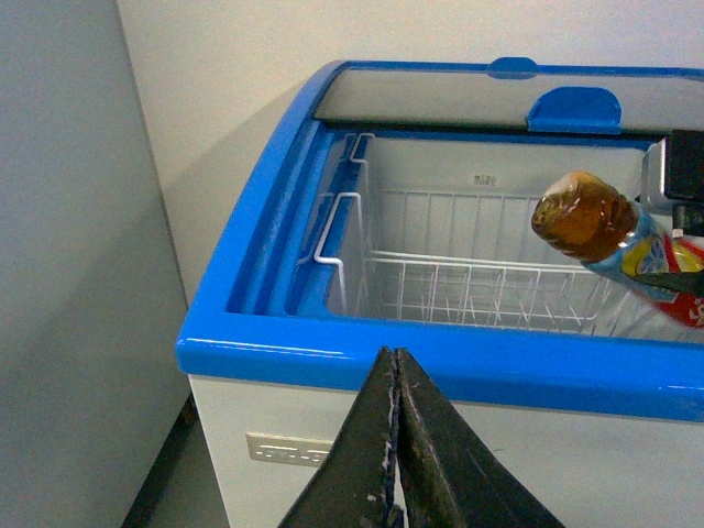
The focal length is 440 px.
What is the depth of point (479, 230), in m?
0.739
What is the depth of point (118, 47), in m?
0.677
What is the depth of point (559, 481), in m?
0.240
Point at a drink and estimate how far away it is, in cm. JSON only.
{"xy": [590, 222], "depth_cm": 32.5}
